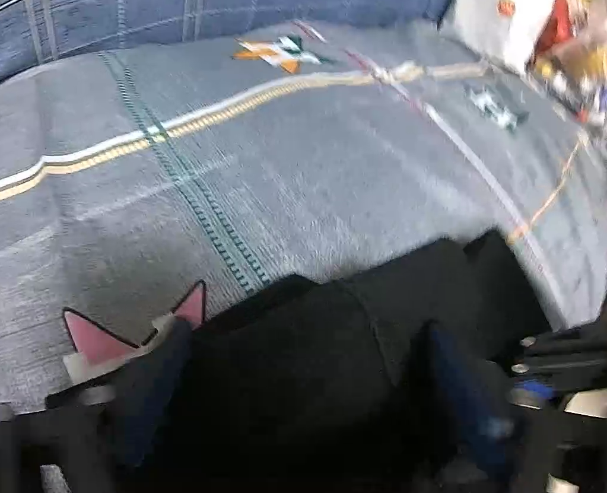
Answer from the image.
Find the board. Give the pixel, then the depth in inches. No board in view.
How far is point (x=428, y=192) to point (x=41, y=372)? 10.3 inches.
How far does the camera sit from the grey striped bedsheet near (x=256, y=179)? 8.3 inches.
